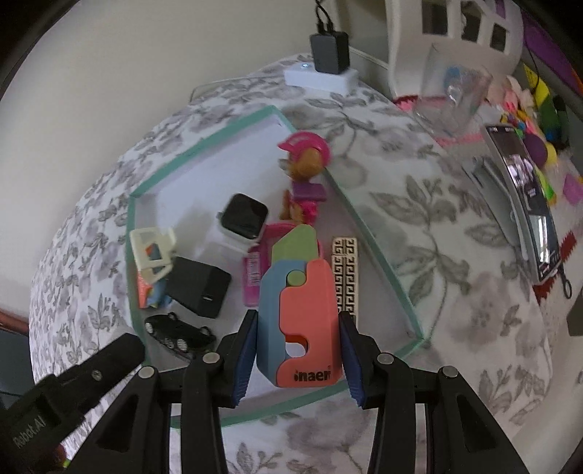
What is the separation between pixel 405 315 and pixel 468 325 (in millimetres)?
62

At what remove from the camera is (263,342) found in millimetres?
105

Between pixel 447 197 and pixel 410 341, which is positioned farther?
pixel 447 197

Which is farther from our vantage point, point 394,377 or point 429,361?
point 429,361

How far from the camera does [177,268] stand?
0.590 ft

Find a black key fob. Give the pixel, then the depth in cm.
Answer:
[179, 334], 15.7 cm

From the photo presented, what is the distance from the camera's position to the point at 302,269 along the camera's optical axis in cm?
12.1

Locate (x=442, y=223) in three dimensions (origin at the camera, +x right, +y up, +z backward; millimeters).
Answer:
(133, 31, -170)

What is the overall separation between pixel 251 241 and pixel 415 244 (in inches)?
5.21

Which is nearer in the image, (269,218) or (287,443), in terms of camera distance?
(287,443)

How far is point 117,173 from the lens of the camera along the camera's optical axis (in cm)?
33.8

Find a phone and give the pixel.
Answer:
(528, 197)

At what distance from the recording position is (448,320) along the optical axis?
0.144 meters

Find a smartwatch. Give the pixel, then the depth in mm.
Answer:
(242, 219), 156 mm

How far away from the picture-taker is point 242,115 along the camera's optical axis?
283 mm

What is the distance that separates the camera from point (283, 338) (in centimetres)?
10.3

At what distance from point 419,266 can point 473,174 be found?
140mm

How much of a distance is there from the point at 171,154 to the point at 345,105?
274 mm

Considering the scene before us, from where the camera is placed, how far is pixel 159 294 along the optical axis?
18.8cm

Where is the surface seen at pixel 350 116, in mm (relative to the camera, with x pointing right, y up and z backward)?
(69, 177, -237)

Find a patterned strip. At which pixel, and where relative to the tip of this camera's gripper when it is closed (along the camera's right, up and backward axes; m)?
[346,277], offset (0.035, 0.022, -0.028)
